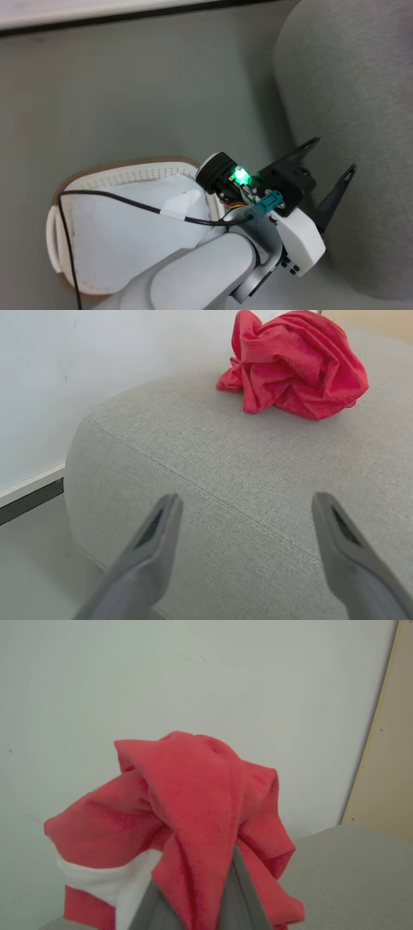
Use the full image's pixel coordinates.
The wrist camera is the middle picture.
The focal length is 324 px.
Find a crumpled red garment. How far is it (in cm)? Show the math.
Pixel: (295, 364)
Edge pixels: (289, 412), (301, 310)
Size in pixels = sqrt((301 - 289)^2 + (412 - 310)^2) = 103 px
Physical size: about 12.9 cm
Depth = focal length * physical size / size in pixels = 324 * 12.9 / 103 = 40.6 cm
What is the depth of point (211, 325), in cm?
89.6
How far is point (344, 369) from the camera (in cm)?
39.9
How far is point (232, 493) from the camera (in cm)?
34.4
